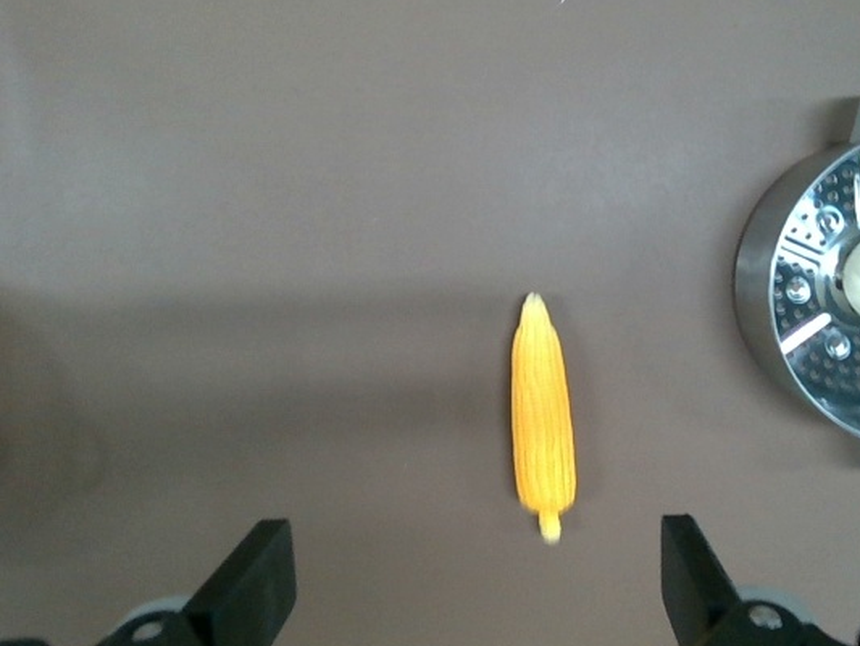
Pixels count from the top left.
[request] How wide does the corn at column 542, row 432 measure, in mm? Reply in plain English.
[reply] The real width of the corn at column 542, row 432 is roughly 47mm.
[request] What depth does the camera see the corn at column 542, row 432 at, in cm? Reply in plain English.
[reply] Looking through the camera, the corn at column 542, row 432 is about 50.4cm away.
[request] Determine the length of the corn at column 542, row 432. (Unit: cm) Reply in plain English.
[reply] The longest measurement of the corn at column 542, row 432 is around 21.1cm.
